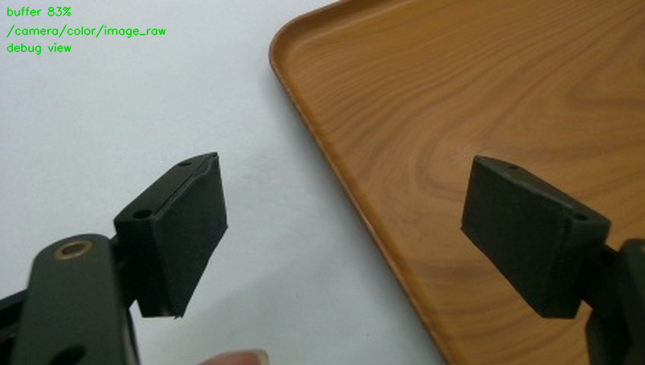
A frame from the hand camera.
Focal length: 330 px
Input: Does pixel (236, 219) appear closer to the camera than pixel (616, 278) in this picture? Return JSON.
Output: {"estimate": false}
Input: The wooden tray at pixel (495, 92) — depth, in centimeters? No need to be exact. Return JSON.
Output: {"estimate_cm": 18}
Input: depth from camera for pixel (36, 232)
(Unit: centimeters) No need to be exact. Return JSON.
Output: {"estimate_cm": 16}
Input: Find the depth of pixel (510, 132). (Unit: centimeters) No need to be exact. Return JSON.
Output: {"estimate_cm": 16}
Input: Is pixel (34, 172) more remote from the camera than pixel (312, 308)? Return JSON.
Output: {"estimate": true}
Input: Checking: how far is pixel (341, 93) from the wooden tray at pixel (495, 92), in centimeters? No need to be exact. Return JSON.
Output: {"estimate_cm": 8}
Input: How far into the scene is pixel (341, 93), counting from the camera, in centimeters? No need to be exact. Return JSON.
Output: {"estimate_cm": 18}
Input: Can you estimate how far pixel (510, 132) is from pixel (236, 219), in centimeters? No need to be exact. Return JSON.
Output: {"estimate_cm": 14}
